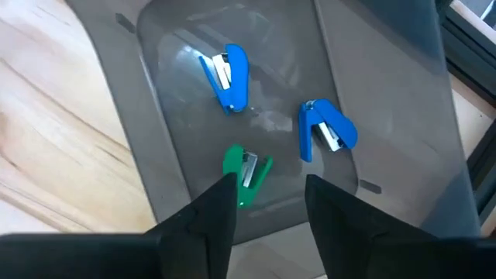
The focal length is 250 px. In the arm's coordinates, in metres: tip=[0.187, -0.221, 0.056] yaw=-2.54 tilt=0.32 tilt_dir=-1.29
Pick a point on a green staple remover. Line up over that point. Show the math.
Green staple remover: at (240, 159)
Spot straight below the gripper: (256, 165)
Offset right in the image ≈ -0.010 m
Offset up in the image ≈ 0.005 m
Image right, in the arm's axes = (cos(yaw), sin(yaw)) = (cos(-2.54), sin(-2.54)) = (-0.824, -0.566)
Image up, in the arm's axes = (-sin(yaw), cos(yaw)) = (0.566, -0.824)
Move = offset right × image right + offset up × image up = -0.010 × (-0.824, -0.566) + 0.005 × (0.566, -0.824) = (0.011, 0.002) m
New position = tip + move = (0.187, -0.221) + (0.011, 0.002) = (0.198, -0.219) m
Distance to move = √(0.011² + 0.002²) = 0.011 m
Lined up before the move (within 0.02 m)? 0.011 < 0.02, so yes
